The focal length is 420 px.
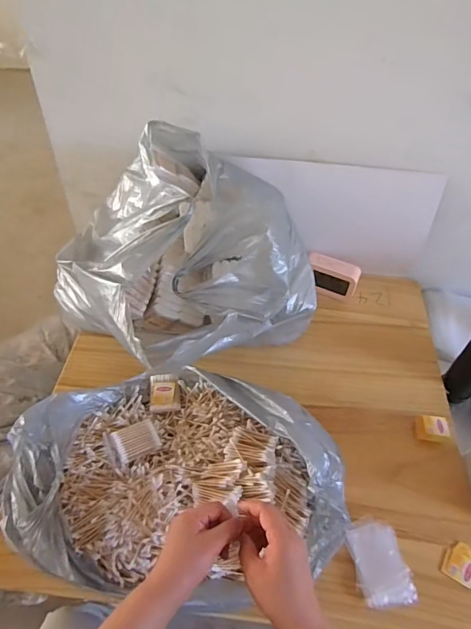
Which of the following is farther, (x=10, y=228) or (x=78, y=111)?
(x=10, y=228)

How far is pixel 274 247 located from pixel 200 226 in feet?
0.531

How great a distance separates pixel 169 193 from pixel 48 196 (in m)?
1.628

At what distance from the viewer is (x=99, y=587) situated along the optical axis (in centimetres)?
55.7

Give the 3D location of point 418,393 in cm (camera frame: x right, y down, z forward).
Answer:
(36.9, 16.0, 84.6)

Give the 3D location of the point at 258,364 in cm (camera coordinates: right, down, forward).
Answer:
(4.9, 10.6, 87.7)

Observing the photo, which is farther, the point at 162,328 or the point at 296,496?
the point at 162,328

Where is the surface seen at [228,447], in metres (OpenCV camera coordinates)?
(-0.012, 0.216, 0.676)

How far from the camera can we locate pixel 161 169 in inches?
32.49

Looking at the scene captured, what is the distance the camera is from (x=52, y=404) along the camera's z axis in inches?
26.77

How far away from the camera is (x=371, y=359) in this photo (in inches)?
36.56

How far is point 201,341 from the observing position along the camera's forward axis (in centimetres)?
67.5

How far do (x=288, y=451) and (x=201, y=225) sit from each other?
448 mm

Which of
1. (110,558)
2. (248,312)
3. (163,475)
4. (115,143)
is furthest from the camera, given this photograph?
(115,143)

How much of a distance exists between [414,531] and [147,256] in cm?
62.7

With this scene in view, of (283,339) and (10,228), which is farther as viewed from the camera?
(10,228)

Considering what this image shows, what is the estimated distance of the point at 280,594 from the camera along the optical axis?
1.342 feet

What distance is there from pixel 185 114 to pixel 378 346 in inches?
25.48

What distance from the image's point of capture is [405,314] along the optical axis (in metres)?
1.001

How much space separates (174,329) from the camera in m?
0.859

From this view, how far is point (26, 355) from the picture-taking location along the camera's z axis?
1294 millimetres

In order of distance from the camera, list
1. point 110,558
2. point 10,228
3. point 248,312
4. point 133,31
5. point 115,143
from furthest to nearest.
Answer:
1. point 10,228
2. point 115,143
3. point 133,31
4. point 248,312
5. point 110,558

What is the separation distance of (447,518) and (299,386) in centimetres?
33.9
